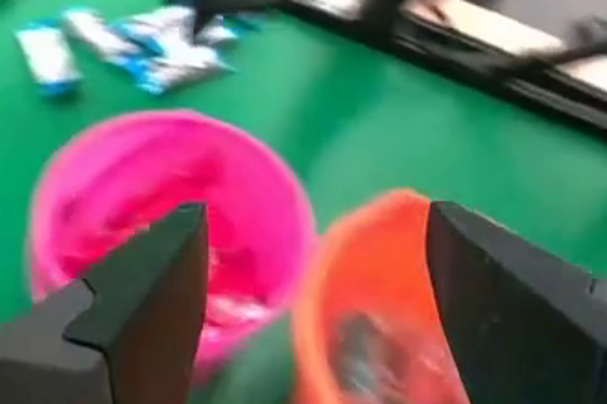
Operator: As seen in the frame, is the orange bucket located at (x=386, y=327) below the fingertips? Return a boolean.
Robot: True.
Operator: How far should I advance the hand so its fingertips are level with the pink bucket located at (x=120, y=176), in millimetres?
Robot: 245 mm.
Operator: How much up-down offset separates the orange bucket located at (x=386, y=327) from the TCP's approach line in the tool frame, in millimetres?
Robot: Down: 164 mm.
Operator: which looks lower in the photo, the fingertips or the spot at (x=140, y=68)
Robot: The fingertips.
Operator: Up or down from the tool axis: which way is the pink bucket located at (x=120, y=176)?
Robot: Down.
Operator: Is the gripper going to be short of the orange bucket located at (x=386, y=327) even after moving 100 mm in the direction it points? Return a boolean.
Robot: True
